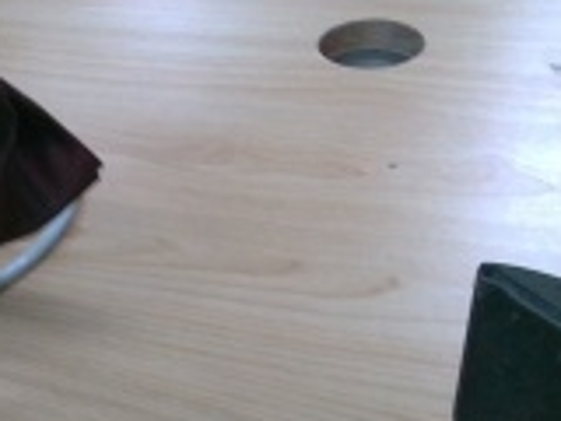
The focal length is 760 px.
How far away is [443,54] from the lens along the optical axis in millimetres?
380

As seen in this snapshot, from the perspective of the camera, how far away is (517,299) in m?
0.09

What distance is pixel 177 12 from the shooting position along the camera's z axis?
42.9cm

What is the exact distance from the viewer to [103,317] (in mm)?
254

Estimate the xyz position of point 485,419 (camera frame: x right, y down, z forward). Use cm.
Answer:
(2.4, 2.6, 10.0)

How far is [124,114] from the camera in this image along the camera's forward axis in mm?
353

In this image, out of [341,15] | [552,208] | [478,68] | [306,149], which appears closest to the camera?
[552,208]

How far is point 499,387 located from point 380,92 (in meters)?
0.27

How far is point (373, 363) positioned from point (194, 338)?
0.184 ft

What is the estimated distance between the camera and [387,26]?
1.327ft

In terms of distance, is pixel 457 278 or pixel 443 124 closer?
pixel 457 278

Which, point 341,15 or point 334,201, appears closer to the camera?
point 334,201

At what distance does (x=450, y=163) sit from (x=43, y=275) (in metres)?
0.16

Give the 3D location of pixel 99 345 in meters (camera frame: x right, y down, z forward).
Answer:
(-0.059, 0.045, 0.245)

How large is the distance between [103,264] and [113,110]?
10.5cm

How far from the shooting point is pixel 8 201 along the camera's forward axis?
205 mm

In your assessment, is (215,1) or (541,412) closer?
(541,412)

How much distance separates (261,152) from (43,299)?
0.370 ft

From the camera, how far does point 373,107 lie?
34.8cm

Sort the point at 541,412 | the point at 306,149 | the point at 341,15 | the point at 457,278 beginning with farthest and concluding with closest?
1. the point at 341,15
2. the point at 306,149
3. the point at 457,278
4. the point at 541,412

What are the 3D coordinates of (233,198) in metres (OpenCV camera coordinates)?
(-0.019, -0.005, 0.302)

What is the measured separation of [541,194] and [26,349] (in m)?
0.19

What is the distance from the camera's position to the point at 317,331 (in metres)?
0.25
